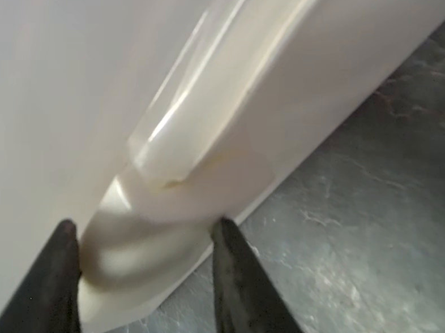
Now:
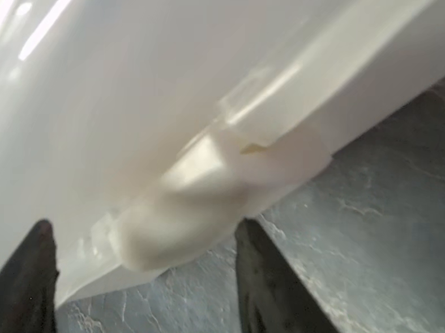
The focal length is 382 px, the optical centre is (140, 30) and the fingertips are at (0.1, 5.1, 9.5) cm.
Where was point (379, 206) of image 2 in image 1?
[338, 216]
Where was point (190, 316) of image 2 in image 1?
out of view
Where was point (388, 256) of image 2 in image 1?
[350, 269]
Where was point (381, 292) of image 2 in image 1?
[347, 307]
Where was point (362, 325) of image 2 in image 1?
out of view
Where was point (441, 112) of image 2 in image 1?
[386, 114]
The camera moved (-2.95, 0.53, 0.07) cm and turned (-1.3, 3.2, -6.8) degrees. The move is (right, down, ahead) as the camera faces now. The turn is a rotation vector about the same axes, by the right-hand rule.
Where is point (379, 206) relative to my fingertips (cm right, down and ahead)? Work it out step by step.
Same point in image 1: (338, 216)
Lens distortion: small
With the camera's turn undone = (338, 216) rotated by (1.3, -3.2, 6.8) degrees = (288, 221)
Shift in x = 288 - 379 = -91 px
Pixels from centre = 288 - 140 = 148 px
Depth = (focal length * move right - pixels from centre * move ahead) / shift = (382 * (-2.95) - 148 * 0.07) / (-91) = (-1126.9 - 10.36) / (-91) = -1137.26 / (-91) = 12.5 cm
Right of the camera: about 7.8 cm
Down from the camera: about 5.4 cm
Offset = (right, down, depth) - fingertips = (7.8, 5.4, 12.5) - (0.1, 5.1, 9.5) = (7.7, 0.3, 3.0) cm
Between the fingers? no
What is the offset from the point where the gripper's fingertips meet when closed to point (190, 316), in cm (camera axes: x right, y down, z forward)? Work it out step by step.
Same point in image 1: out of view, so can't triangulate
Estimated depth: about 18.1 cm
Right of the camera: about 2.4 cm
Down from the camera: about 12.7 cm
Offset = (right, down, depth) - fingertips = (2.4, 12.7, 18.1) - (0.1, 5.1, 9.5) = (2.3, 7.6, 8.6) cm
Between the fingers? no
